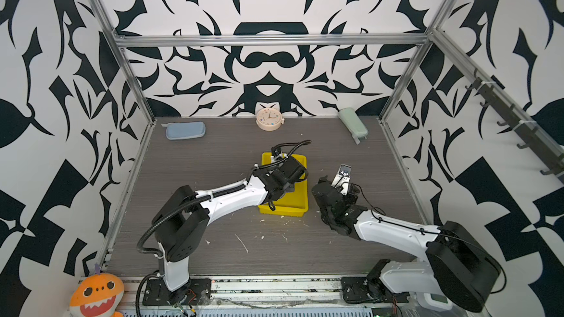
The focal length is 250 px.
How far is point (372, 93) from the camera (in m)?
1.20
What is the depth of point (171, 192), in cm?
49.5
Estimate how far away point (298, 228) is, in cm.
88.5
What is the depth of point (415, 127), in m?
1.04
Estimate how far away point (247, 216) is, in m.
0.91
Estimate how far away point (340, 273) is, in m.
0.79
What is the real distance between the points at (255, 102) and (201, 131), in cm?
30.1
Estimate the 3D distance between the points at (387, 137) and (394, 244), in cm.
79.4
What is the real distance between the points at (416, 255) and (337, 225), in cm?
18.7
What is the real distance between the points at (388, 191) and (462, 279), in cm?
58.5
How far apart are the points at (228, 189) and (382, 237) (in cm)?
36.4
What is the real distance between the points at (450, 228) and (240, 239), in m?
0.60
